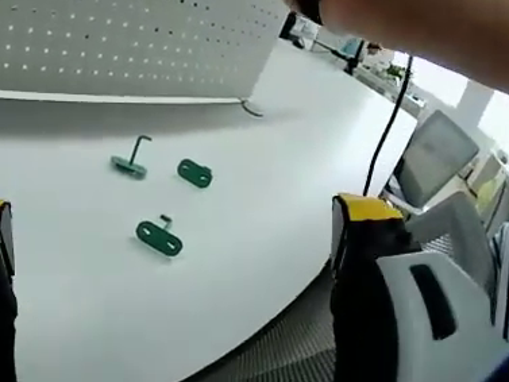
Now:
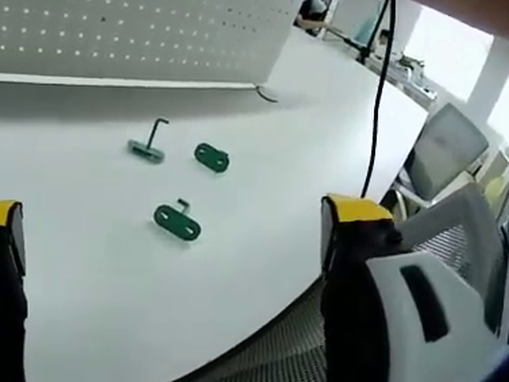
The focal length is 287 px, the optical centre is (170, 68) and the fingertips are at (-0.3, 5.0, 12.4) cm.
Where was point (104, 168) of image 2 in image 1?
[88, 183]
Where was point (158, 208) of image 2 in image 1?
[140, 224]
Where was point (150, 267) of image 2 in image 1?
[134, 282]
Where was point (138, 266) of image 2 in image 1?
[121, 280]
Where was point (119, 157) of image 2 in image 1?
[102, 173]
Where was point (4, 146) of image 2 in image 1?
out of view
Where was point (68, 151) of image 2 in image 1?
[52, 167]
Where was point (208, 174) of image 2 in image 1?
[191, 190]
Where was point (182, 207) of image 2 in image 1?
[165, 223]
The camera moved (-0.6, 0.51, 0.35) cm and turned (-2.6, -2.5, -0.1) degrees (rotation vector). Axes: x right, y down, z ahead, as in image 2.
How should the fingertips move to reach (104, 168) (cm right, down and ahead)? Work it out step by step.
Match in image 1: (88, 183)
Lens distortion: too large to triangulate
Estimated depth ≈ 27.8 cm
Right of the camera ≈ -6.8 cm
Down from the camera ≈ 10.3 cm
From the fingertips = (right, down, depth) - fingertips = (-6.8, 10.3, 27.8) - (-0.3, 5.0, 12.4) = (-6.5, 5.3, 15.4) cm
Would closing now pinch that exact spot? no
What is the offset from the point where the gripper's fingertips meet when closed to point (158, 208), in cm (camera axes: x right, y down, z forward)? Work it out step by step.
Match in image 1: (140, 224)
Lens distortion: too large to triangulate
Estimated depth ≈ 23.4 cm
Right of the camera ≈ -1.1 cm
Down from the camera ≈ 12.5 cm
From the fingertips = (right, down, depth) - fingertips = (-1.1, 12.5, 23.4) - (-0.3, 5.0, 12.4) = (-0.8, 7.5, 11.0) cm
Would closing now pinch that exact spot? no
